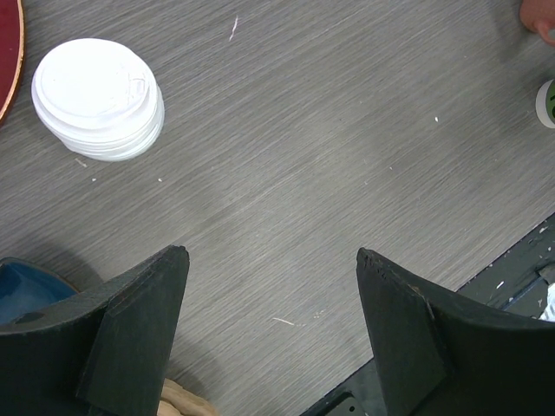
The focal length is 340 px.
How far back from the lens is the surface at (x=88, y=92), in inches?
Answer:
roughly 10.0 in
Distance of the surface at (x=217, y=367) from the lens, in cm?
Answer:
roughly 33.8 cm
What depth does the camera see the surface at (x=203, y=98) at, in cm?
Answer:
roughly 31.8 cm
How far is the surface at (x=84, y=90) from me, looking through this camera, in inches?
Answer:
roughly 10.0 in
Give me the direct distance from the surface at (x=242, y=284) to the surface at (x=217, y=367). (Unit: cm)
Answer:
roughly 8.7 cm
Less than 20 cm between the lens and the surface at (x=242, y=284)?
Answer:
no
